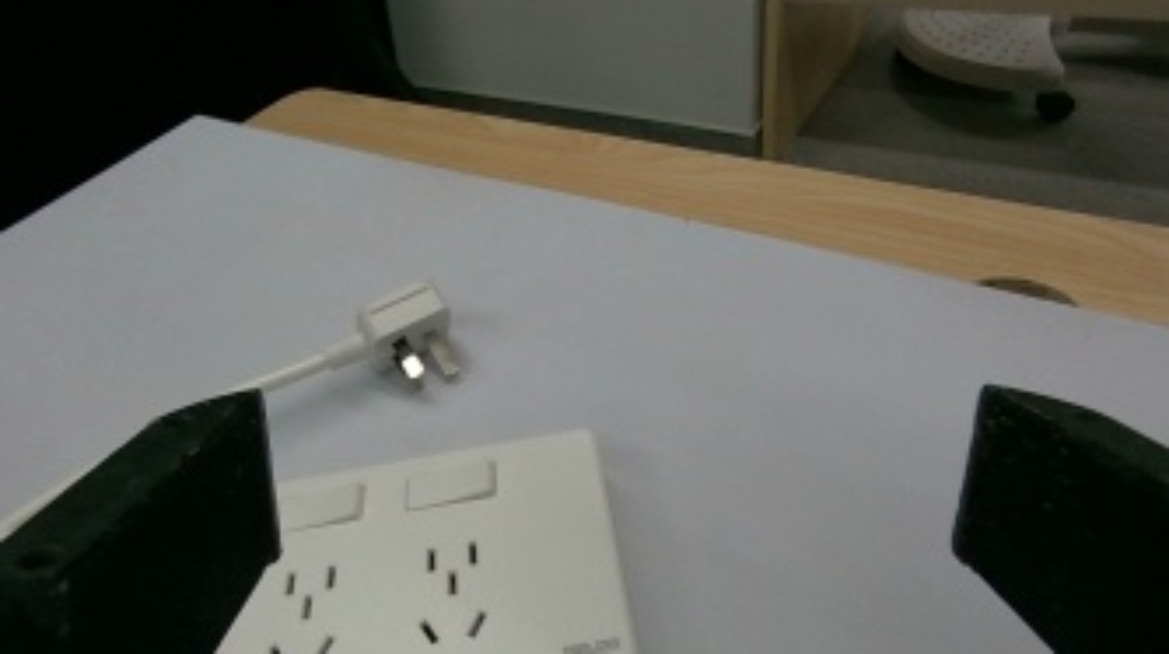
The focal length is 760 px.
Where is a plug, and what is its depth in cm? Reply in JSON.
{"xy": [407, 320], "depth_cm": 30.2}
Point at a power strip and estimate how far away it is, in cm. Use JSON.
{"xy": [432, 627], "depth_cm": 21.1}
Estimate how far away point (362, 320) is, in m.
0.304
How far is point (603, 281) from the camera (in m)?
0.350
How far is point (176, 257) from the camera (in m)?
0.427
